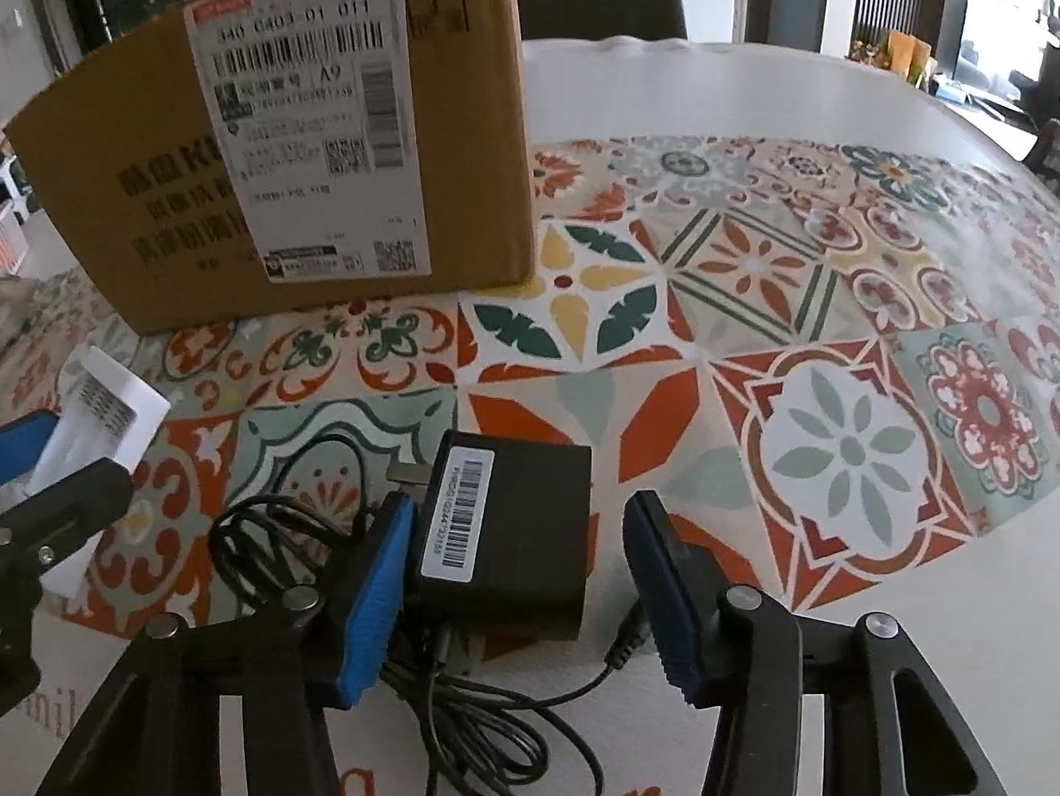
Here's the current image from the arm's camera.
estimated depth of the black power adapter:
112 mm
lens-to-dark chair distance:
567 mm
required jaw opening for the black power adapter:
41 mm
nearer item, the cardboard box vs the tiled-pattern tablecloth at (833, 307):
the cardboard box
